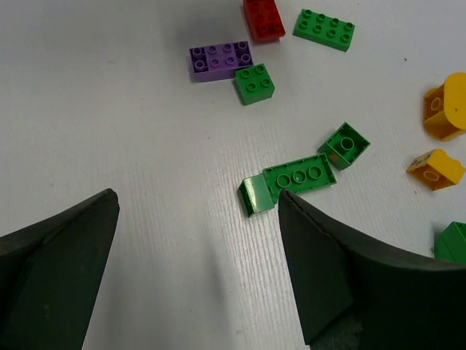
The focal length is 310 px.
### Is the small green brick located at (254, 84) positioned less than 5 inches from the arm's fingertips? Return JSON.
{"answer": false}

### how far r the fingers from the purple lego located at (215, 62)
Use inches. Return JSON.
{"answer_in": 8.3}

